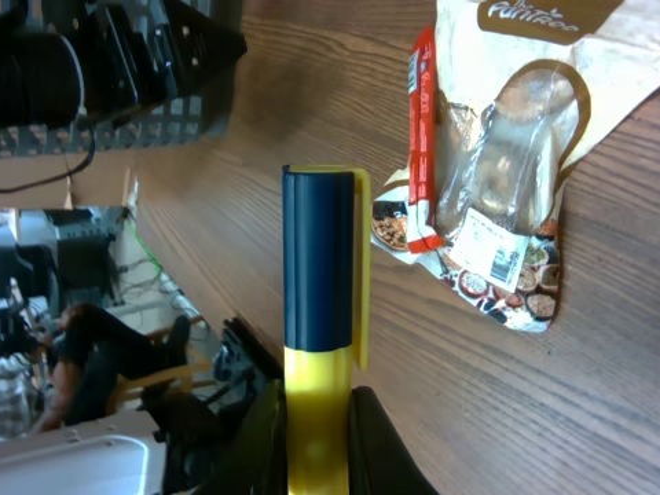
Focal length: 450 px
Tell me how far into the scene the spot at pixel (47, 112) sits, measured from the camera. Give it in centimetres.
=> It's about 28.2 centimetres away.
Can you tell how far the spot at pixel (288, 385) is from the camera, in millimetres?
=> About 86 millimetres from the camera.
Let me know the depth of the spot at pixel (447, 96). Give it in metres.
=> Depth: 0.287 metres.
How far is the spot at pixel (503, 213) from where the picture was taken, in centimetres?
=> Roughly 27.6 centimetres from the viewpoint.
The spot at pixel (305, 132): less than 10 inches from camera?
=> no
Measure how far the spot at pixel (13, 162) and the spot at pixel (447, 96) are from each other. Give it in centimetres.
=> 63.9 centimetres
